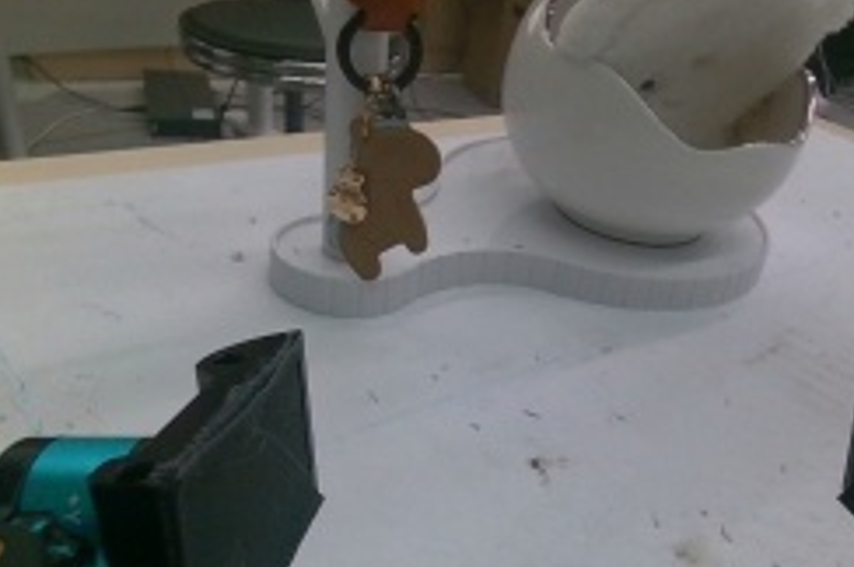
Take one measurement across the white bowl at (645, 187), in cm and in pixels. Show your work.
Physical span ≈ 12.8 cm
Edge pixels: (512, 44), (772, 195)
Apparent span = √((772 − 512)² + (195 − 44)²) = 301 px
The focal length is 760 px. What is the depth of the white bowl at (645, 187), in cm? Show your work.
Distance = focal length × physical span ÷ apparent span = 760 × 12.8 ÷ 301 = 32.3 cm
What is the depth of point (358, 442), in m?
0.23
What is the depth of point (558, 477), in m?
0.23
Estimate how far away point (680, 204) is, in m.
0.31
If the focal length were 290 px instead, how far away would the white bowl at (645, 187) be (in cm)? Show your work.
Distance = focal length × physical span ÷ apparent span = 290 × 12.8 ÷ 301 = 12.3 cm
